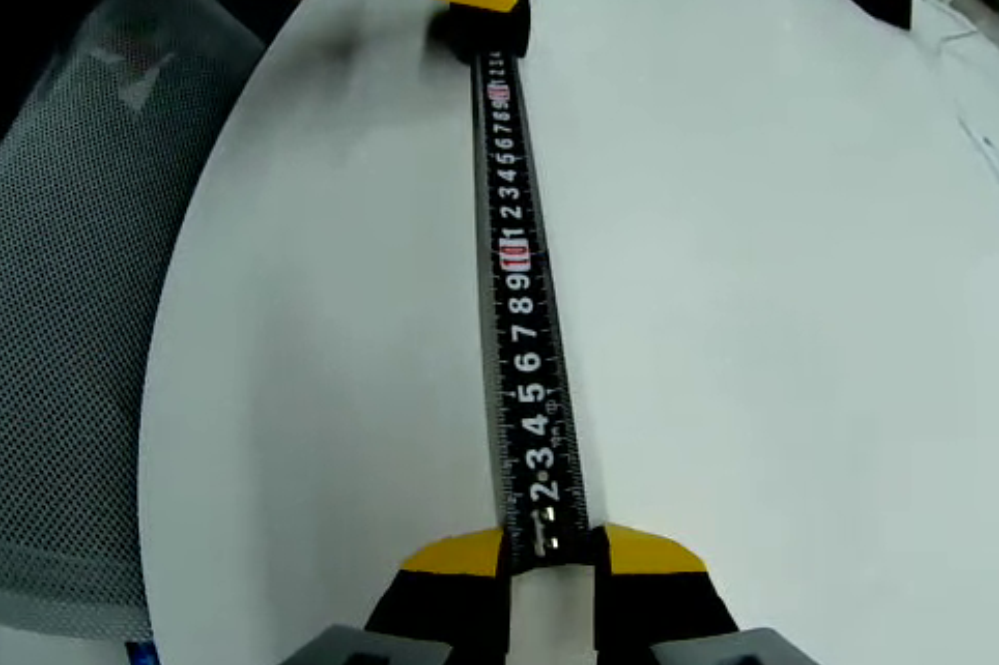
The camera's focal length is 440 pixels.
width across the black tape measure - 0.022 m
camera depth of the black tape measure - 0.119 m
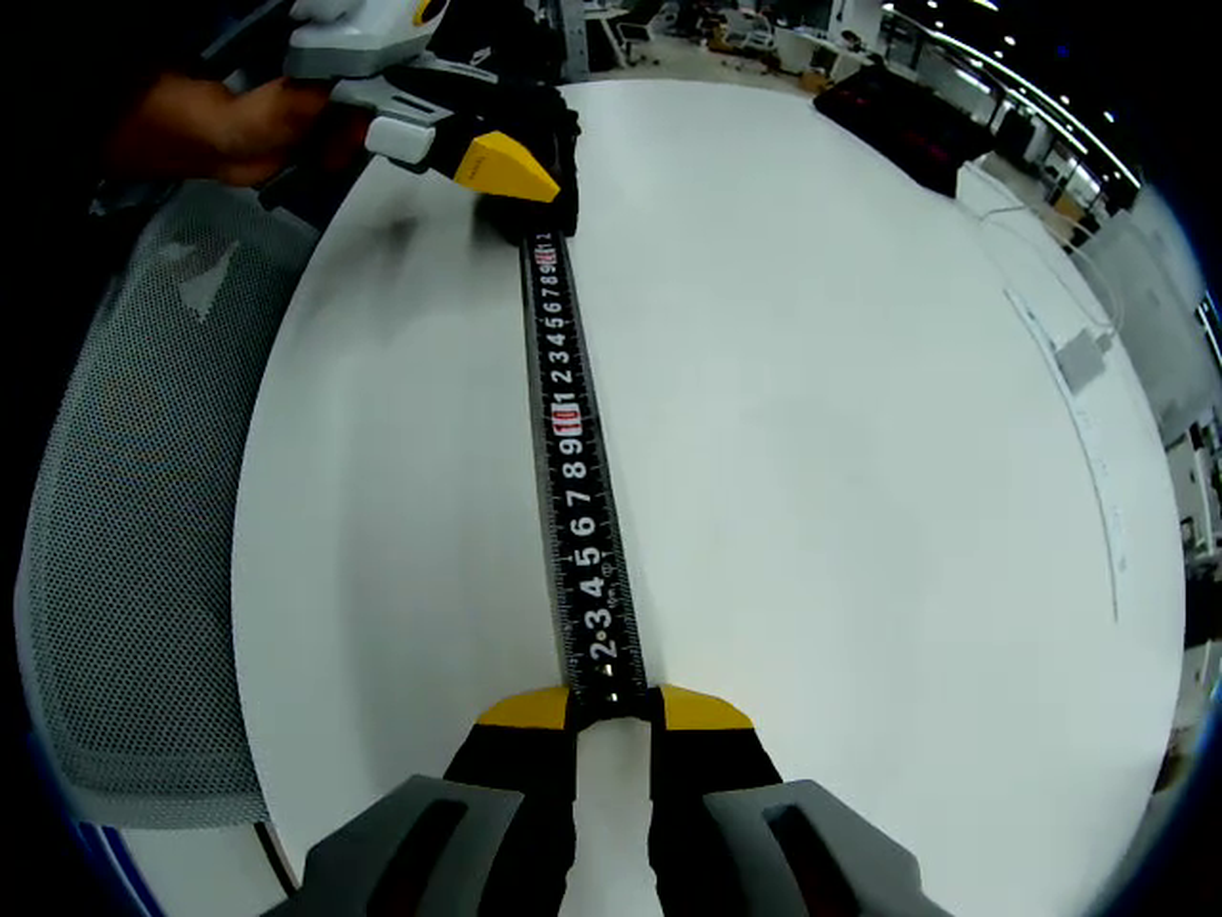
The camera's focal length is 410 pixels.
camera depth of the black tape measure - 0.117 m
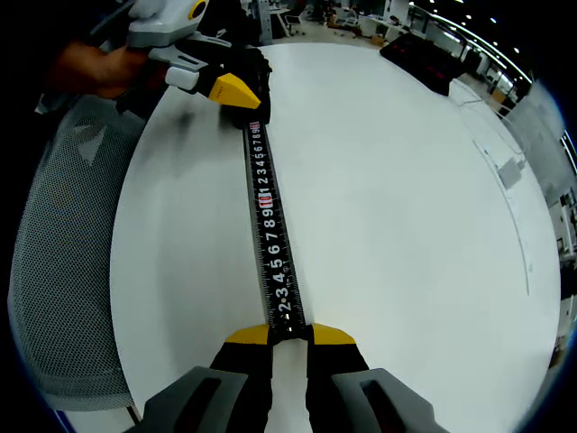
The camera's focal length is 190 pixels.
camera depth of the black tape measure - 0.119 m
